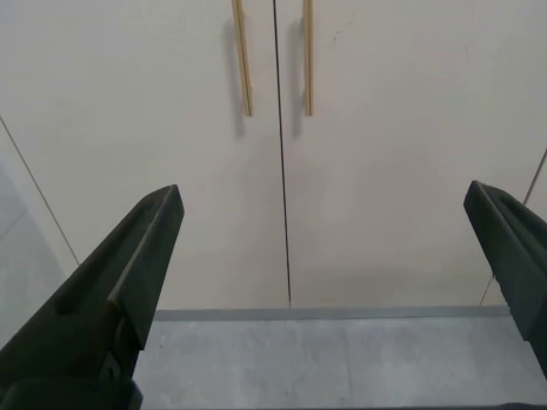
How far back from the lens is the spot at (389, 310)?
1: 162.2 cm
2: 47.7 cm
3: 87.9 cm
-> 3: 87.9 cm
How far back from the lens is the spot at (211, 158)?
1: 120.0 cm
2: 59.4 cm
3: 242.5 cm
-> 2: 59.4 cm
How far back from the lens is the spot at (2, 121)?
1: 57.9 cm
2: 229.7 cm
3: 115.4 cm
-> 1: 57.9 cm
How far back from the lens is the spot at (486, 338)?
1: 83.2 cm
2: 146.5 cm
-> 1: 83.2 cm
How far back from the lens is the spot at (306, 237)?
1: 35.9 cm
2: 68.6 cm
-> 2: 68.6 cm
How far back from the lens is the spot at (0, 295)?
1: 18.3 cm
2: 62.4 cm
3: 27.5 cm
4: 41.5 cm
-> 2: 62.4 cm
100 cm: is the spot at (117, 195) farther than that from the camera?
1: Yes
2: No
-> 2: No
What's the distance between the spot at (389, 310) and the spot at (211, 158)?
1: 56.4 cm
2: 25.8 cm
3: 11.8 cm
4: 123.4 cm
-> 1: 56.4 cm
